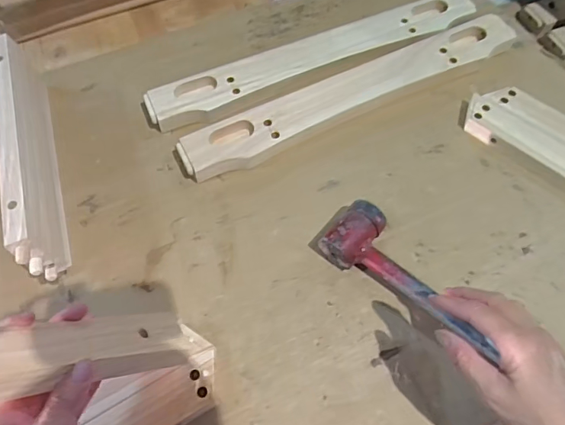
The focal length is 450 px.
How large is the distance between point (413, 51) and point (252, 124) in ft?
0.820

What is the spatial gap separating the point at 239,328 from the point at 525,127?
0.424 metres

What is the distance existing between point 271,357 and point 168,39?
1.628 ft

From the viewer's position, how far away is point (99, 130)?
0.613 m

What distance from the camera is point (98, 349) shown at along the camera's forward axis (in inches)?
13.95

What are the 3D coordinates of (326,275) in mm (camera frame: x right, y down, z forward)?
(49, 69, 500)

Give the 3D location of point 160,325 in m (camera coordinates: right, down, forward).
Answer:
(-0.111, 0.103, 0.418)

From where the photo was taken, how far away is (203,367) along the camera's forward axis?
1.435 ft

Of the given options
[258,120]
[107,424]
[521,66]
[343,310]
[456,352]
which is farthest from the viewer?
[521,66]

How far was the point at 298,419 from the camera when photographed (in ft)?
1.413

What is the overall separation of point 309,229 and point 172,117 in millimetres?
232

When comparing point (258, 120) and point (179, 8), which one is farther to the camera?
point (179, 8)

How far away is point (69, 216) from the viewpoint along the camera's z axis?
542 millimetres

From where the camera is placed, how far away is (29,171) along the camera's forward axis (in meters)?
0.436

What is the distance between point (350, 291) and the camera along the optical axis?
489mm

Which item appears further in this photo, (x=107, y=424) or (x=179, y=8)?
(x=179, y=8)

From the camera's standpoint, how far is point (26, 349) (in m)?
0.309

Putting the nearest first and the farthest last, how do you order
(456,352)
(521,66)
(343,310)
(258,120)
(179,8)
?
(456,352) → (343,310) → (258,120) → (521,66) → (179,8)

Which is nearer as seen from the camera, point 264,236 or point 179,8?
point 264,236

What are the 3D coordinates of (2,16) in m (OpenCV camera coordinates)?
(-0.400, -0.280, 0.653)

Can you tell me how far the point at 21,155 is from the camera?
1.428 ft

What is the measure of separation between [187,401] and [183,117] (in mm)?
344

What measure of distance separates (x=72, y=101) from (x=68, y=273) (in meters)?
0.258
